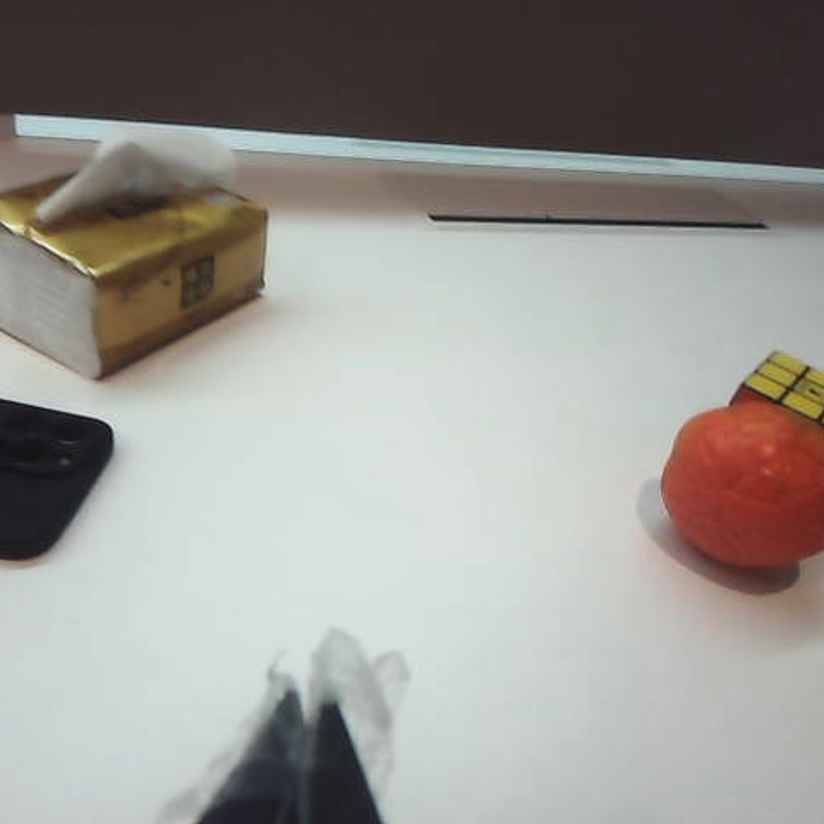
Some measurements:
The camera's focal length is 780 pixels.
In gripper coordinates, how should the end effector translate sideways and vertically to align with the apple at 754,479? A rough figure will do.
Right by 0.16 m, down by 0.10 m.
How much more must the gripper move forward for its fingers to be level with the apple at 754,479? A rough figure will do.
0.20 m.
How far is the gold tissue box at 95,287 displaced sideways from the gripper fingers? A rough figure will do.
Left by 0.12 m.
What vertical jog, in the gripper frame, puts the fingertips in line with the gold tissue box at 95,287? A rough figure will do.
Down by 0.04 m.
